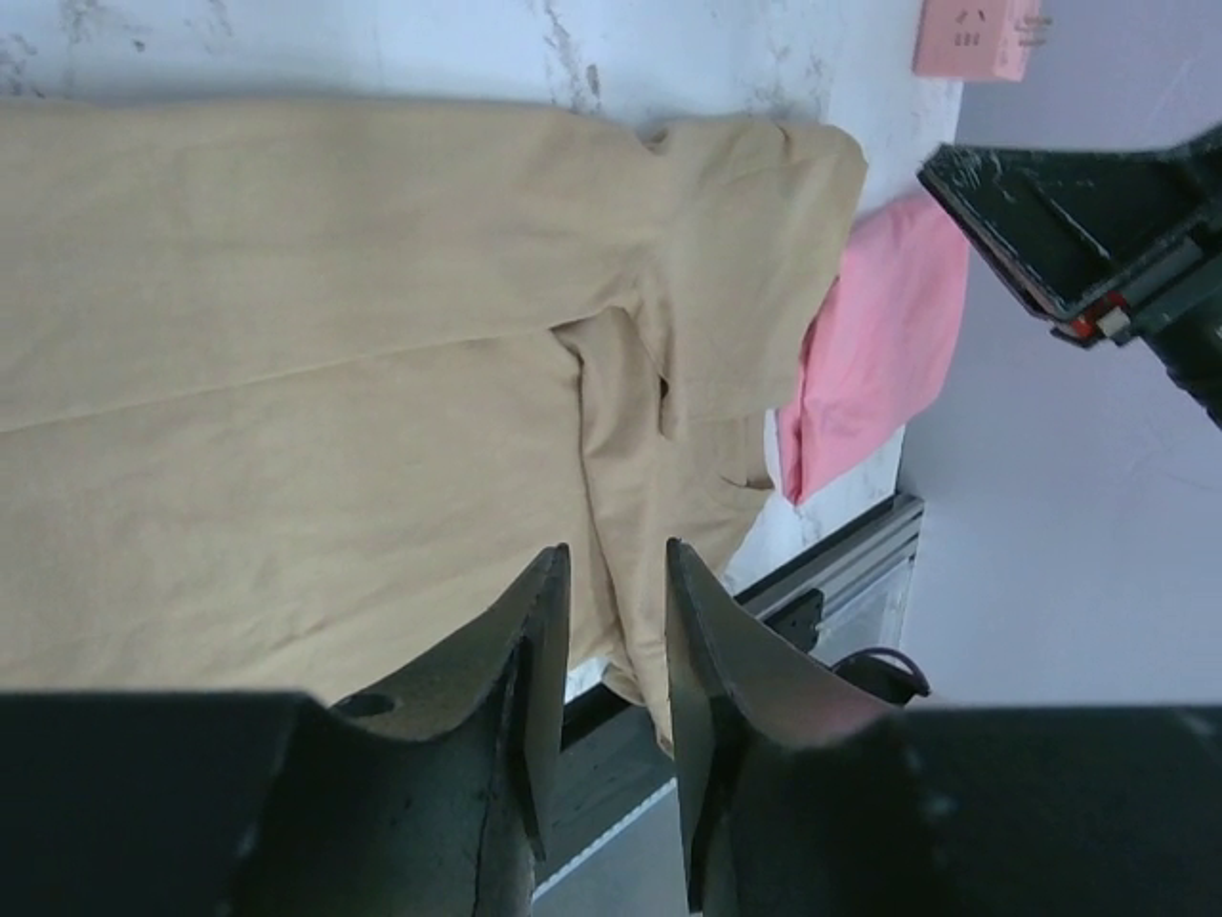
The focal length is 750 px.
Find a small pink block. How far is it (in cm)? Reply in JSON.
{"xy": [969, 39], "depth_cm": 52.2}
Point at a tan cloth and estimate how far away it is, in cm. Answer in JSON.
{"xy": [302, 419], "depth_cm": 32.0}
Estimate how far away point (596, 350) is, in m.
0.408
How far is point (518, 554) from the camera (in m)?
0.432
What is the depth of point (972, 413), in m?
0.764
